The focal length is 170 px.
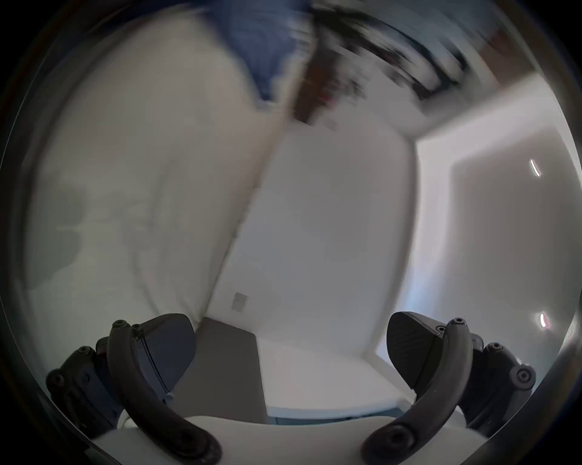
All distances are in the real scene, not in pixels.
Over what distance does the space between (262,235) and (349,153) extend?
943mm

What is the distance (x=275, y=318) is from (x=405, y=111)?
207.4 centimetres

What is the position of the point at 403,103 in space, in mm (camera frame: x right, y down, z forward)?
(1035, -1193, 1055)

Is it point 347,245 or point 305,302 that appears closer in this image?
point 305,302

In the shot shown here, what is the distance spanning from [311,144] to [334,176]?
0.30 m

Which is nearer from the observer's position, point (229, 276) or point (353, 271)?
point (229, 276)

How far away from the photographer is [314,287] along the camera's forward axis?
3.593ft

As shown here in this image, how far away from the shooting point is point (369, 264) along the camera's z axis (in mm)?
1202

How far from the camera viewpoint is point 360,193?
1.24m

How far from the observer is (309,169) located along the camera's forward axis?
1161mm

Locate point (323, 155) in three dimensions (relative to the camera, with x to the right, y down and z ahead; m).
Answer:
(0.243, -0.578, 1.191)

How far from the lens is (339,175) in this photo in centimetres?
120.9

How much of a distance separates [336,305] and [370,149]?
1.30 m

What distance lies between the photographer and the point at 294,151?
3.734 ft

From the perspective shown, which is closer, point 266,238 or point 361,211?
point 266,238

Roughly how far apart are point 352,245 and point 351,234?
0.08 metres

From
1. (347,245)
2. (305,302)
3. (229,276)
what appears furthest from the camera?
(347,245)

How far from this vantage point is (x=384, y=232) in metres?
1.25

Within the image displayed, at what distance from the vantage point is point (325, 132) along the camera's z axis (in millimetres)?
1209

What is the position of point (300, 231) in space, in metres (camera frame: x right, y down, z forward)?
(0.064, -0.010, 1.121)

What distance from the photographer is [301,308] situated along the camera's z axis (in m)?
1.05

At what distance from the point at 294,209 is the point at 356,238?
50.5 centimetres

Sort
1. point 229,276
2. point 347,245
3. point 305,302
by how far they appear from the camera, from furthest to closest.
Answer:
point 347,245 > point 305,302 > point 229,276
